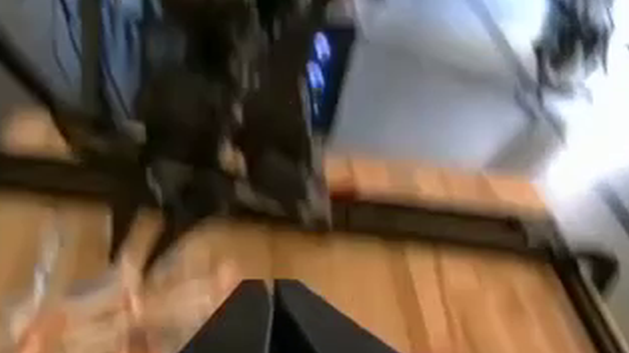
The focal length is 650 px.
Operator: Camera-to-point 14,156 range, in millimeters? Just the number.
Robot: 774
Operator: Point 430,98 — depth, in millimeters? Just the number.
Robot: 3102
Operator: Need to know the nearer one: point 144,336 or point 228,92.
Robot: point 228,92
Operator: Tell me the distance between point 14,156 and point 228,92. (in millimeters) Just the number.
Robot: 474
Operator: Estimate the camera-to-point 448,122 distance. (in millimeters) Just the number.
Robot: 2945
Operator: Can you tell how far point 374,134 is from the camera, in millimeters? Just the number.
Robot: 2737
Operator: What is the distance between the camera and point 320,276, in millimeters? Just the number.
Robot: 731
